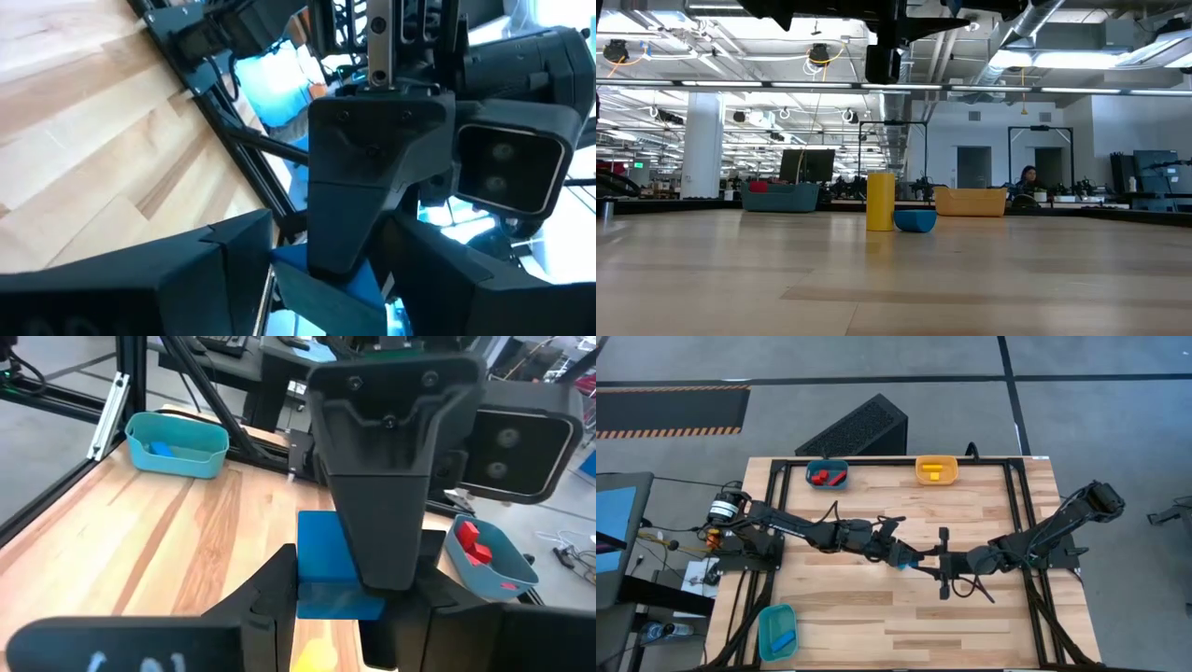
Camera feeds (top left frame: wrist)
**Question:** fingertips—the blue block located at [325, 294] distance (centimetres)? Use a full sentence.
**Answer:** From the fingertips, the distance to the blue block located at [325, 294] comes to 2.8 cm.

